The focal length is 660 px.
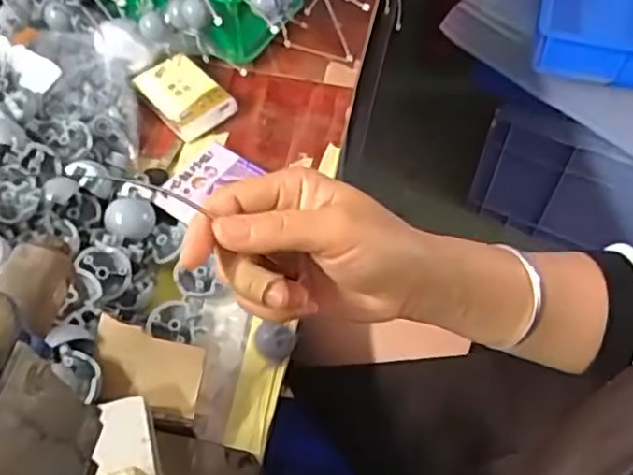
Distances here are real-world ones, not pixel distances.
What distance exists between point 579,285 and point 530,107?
857 millimetres

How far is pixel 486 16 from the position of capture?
1.105 meters

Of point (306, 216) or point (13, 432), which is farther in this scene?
point (306, 216)

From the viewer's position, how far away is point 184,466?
397mm

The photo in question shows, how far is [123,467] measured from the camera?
0.371 m

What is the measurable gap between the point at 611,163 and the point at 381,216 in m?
1.018

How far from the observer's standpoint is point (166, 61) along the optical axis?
0.593m

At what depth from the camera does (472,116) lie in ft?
5.718

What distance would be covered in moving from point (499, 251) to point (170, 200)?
0.857 ft

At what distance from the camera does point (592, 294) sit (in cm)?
39.7

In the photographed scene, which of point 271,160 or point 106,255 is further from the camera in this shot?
point 271,160

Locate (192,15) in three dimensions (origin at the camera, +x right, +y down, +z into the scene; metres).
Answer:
(-0.105, -0.188, 0.557)

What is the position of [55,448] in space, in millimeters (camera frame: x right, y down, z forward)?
(-100, 81, 251)

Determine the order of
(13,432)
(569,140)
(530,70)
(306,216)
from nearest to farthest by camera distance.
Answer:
(13,432) < (306,216) < (530,70) < (569,140)

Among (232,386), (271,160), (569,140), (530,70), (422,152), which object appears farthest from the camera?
(422,152)

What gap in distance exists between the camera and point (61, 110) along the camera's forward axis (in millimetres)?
542

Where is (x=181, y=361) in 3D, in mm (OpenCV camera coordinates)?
(-85, 78, 413)

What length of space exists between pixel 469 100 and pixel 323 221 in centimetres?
150.7

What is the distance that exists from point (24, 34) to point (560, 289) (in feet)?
1.584

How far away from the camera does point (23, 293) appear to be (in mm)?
269

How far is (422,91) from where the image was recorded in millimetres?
1709

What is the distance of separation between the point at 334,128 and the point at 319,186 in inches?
10.83

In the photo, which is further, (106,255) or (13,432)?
(106,255)
